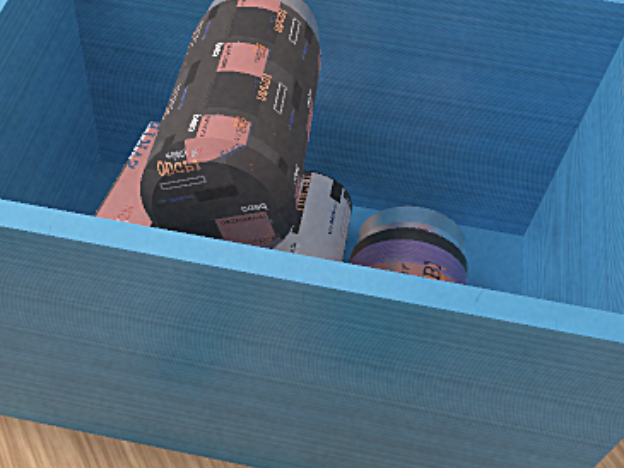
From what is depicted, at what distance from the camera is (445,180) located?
496 mm

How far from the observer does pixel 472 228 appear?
52.3 centimetres

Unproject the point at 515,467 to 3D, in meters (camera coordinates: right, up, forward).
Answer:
(0.091, -0.105, 0.358)

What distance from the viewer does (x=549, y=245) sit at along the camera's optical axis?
455 mm

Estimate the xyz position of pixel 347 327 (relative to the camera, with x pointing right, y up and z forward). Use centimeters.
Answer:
(1.3, -3.4, 29.4)

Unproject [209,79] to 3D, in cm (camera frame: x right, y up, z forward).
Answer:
(-4.1, 6.0, 32.3)

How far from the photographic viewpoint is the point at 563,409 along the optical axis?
1.028ft

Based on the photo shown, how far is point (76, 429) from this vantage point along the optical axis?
0.411 metres

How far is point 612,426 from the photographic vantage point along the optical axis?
317mm

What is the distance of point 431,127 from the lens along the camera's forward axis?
1.531 feet

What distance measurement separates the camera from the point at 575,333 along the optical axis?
275mm

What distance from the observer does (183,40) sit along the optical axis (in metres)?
0.447
